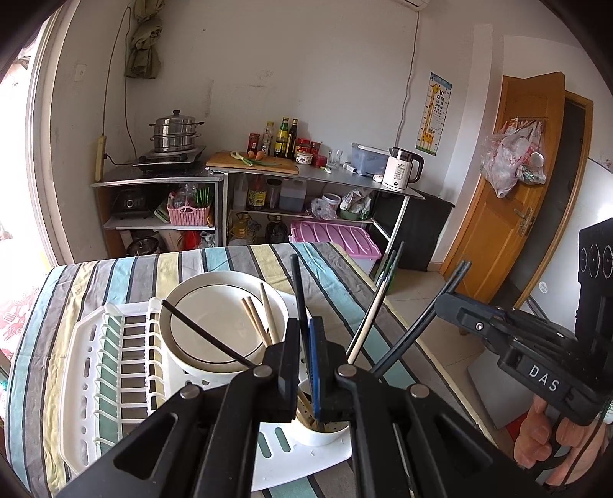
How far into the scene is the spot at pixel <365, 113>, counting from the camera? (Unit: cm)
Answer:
roughly 131.2 cm
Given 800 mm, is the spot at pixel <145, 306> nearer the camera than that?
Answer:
yes
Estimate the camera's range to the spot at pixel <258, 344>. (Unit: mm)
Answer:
roughly 242 mm
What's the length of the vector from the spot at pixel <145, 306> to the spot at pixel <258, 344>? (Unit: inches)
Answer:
roughly 8.6 in
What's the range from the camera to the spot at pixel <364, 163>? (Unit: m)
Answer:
roughly 1.322 m
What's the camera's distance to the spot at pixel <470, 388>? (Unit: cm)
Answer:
roughly 98.4 cm
